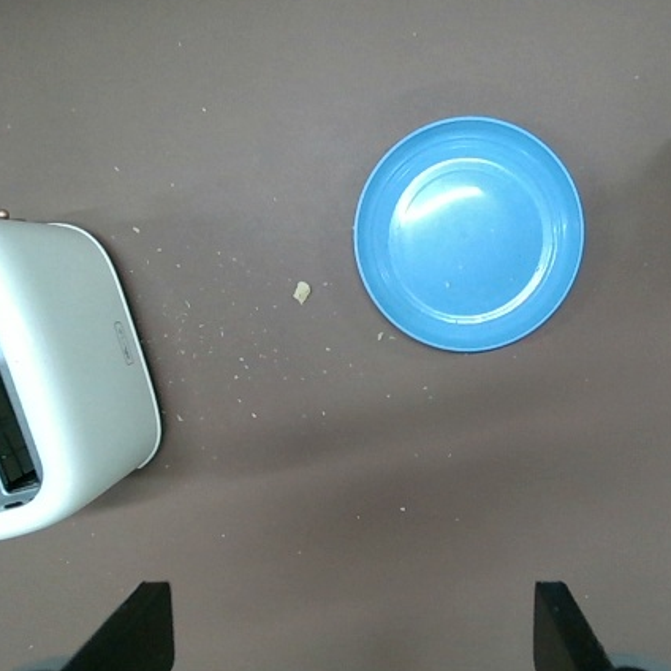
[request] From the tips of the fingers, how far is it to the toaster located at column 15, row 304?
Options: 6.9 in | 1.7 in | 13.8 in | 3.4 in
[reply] 13.8 in
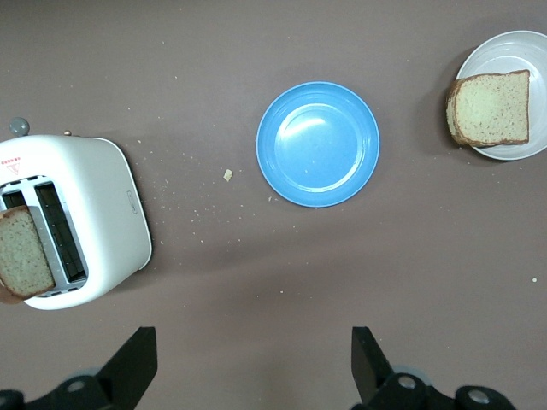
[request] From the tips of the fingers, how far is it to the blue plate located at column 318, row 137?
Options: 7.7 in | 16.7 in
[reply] 16.7 in
